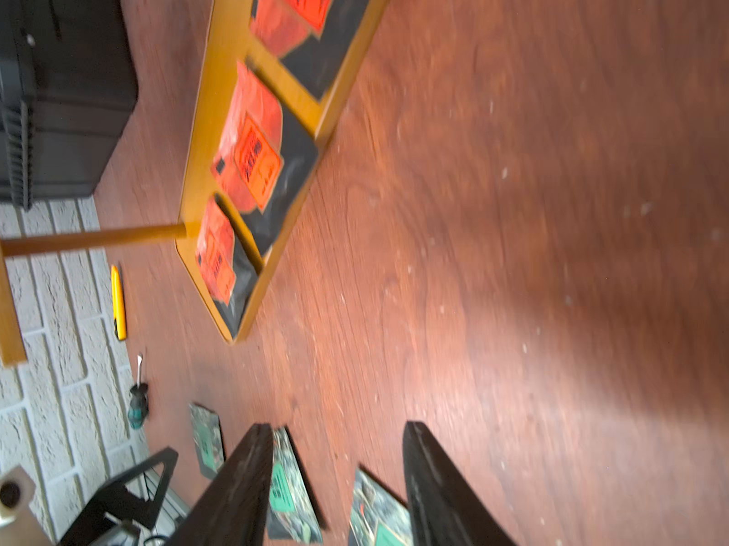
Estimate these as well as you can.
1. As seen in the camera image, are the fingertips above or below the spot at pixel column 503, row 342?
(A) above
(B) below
B
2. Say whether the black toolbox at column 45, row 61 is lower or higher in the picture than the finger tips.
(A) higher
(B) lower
A
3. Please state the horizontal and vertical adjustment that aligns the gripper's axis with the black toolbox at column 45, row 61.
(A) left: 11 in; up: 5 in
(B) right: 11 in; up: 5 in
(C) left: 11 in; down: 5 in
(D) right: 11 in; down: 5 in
A
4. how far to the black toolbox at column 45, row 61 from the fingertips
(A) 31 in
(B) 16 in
B
